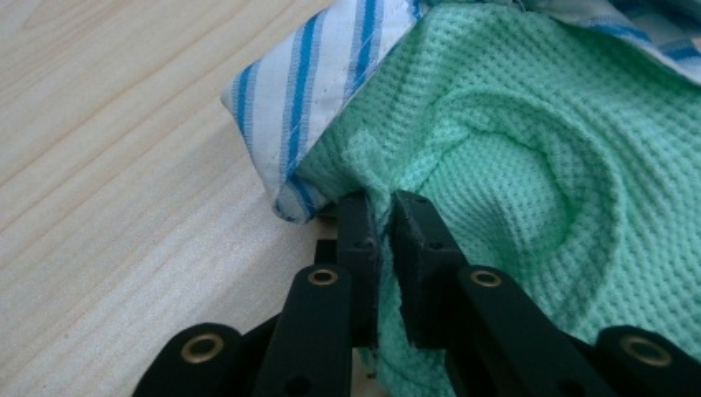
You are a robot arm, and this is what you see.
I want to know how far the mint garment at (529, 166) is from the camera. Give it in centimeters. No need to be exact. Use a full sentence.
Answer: The mint garment at (529, 166) lies at roughly 10cm from the camera.
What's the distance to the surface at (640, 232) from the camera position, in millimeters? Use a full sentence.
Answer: Along the camera's viewing axis, the surface at (640, 232) is 90mm out.
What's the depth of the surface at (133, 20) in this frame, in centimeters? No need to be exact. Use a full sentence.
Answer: The range from the camera to the surface at (133, 20) is 14cm.
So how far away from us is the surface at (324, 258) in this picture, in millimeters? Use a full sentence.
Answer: Along the camera's viewing axis, the surface at (324, 258) is 83mm out.
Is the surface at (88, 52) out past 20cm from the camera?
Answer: No
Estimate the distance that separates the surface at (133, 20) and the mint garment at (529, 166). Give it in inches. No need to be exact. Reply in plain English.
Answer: Straight-line distance, the surface at (133, 20) to the mint garment at (529, 166): 6in.
